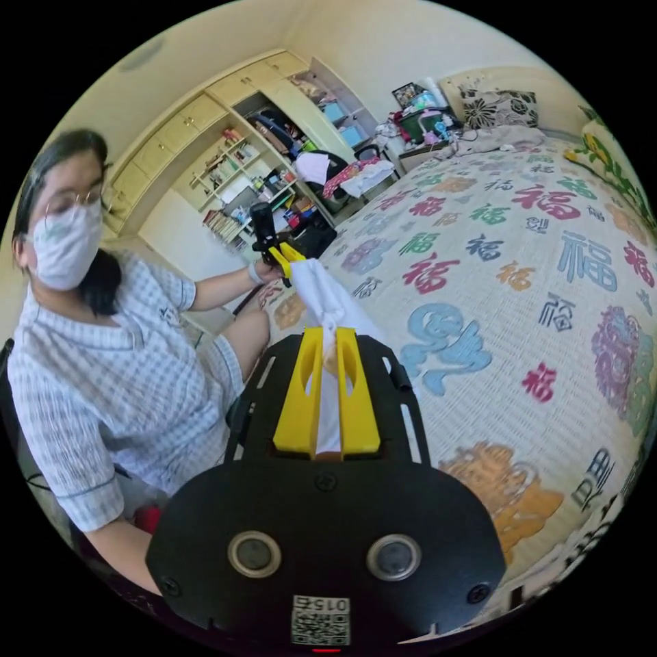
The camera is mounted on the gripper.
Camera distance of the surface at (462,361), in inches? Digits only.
7.7
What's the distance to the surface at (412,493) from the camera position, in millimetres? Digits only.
40
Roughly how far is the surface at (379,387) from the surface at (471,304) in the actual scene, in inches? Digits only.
9.4
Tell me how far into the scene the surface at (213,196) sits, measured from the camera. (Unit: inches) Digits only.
66.4
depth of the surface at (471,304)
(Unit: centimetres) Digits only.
22.4
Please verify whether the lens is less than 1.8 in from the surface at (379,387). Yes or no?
No.
